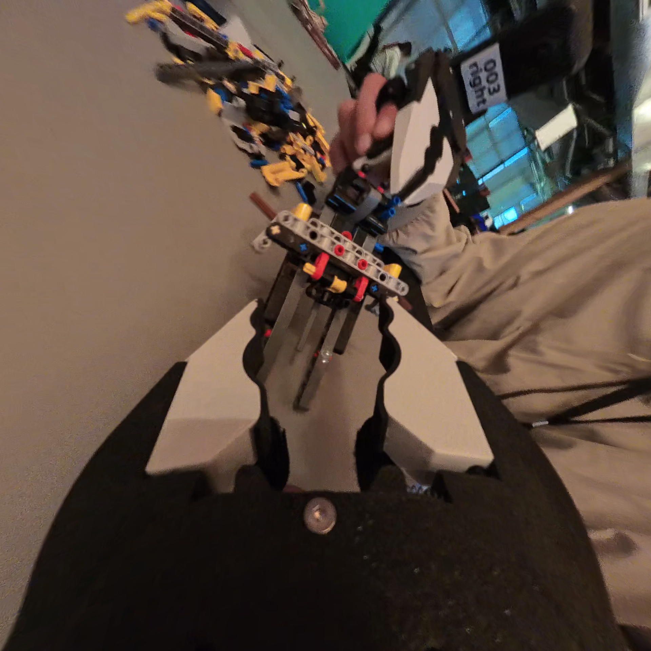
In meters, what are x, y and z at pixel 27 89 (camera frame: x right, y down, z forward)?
(-0.149, -0.118, 0.136)

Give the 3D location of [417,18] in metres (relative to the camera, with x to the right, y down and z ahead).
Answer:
(1.601, -5.333, 4.749)

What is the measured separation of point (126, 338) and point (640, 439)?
410 millimetres

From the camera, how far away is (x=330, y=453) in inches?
7.07

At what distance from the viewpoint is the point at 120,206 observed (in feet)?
0.479

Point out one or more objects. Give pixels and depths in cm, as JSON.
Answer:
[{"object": "brick assembly", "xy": [334, 257], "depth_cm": 14.0}]

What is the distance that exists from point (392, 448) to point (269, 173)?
0.270m

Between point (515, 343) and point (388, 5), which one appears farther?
point (388, 5)

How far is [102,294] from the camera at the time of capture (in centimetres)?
12.2

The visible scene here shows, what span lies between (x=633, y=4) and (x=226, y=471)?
4.623m

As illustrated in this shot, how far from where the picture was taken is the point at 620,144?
11.721 feet

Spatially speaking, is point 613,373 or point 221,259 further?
point 613,373

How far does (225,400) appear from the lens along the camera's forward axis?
0.077 meters

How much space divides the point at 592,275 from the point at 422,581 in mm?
457

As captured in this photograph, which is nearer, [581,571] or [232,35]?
[581,571]

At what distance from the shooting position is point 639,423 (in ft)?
0.865

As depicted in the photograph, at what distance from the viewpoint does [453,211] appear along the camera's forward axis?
3424mm

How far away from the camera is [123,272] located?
0.133m
